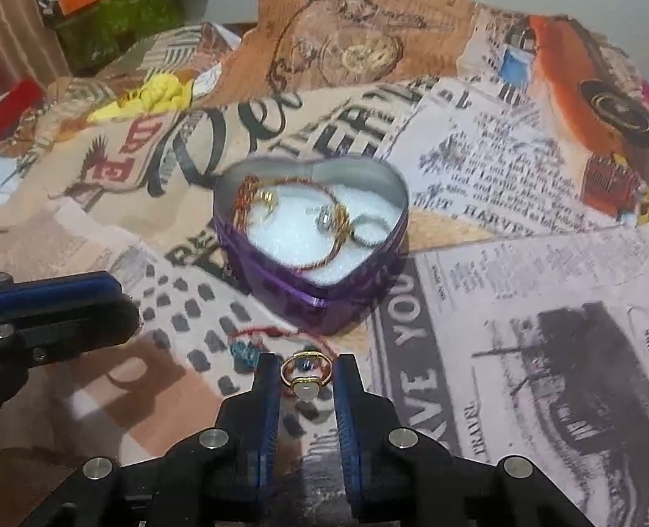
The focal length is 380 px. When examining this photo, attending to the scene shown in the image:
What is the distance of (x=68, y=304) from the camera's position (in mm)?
101

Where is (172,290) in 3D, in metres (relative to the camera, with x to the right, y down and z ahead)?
(-0.075, 0.013, 0.177)

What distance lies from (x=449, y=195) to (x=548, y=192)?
78 millimetres

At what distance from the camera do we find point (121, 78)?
86.3cm

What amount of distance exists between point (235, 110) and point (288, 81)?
0.23m

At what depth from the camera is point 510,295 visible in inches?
7.03

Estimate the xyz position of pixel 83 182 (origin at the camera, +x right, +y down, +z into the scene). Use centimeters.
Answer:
(-20.8, -7.3, 27.4)

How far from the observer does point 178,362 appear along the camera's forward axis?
151mm

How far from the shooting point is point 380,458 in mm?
74

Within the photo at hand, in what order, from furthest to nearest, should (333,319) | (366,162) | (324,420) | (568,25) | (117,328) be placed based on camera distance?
1. (568,25)
2. (366,162)
3. (333,319)
4. (324,420)
5. (117,328)

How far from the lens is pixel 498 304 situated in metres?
0.17

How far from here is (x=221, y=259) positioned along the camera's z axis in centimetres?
19.6

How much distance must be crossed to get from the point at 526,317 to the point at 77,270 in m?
0.26

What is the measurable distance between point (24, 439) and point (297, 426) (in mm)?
126

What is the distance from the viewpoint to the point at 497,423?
13.3cm

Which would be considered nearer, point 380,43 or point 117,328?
point 117,328

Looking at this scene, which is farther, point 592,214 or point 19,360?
point 592,214

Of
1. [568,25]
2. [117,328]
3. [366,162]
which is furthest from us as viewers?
[568,25]

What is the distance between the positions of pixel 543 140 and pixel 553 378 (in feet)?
0.69

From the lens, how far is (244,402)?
91mm

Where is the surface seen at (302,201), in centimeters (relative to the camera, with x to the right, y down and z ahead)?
(-1.2, -3.3, 19.6)

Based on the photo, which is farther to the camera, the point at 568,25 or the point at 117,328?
the point at 568,25

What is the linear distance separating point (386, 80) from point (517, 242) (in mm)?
351
